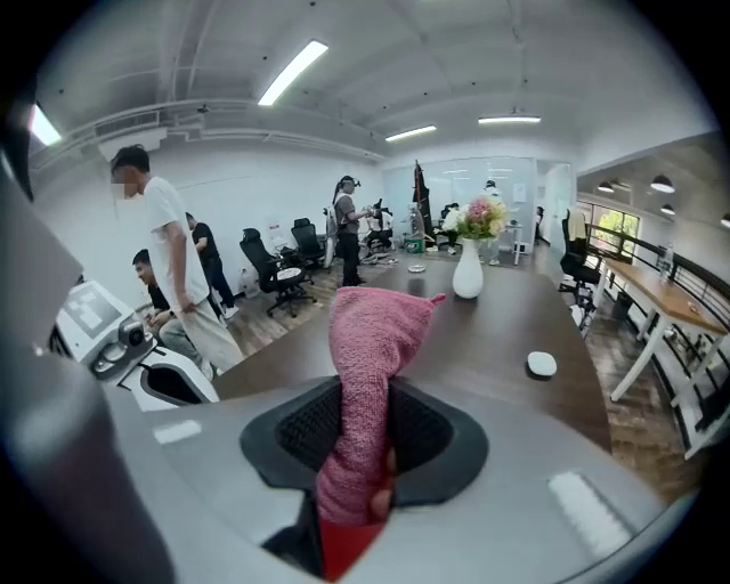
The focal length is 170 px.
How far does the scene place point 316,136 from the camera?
271.2cm

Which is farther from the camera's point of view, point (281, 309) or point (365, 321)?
point (281, 309)

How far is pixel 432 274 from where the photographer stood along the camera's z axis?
78.6cm

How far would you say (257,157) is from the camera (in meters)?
2.378

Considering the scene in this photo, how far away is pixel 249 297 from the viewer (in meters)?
2.709

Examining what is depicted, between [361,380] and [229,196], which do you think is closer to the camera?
[361,380]

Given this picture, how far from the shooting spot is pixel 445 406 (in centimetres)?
6.3

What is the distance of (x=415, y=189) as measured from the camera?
6.809 feet

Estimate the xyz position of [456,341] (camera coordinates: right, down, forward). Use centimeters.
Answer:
(22.5, 12.2, 38.5)

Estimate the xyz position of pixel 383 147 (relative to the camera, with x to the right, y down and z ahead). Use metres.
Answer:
(0.552, -4.252, 4.174)

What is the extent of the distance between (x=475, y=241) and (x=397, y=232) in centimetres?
445.4

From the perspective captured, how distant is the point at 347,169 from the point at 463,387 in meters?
4.945

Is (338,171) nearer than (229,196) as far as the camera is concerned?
No

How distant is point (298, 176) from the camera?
305.2cm

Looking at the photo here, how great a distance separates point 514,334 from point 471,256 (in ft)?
0.899

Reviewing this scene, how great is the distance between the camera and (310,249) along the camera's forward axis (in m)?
3.304

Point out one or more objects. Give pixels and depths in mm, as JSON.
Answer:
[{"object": "cloth", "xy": [375, 343], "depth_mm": 102}]

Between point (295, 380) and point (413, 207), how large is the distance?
32.19 inches
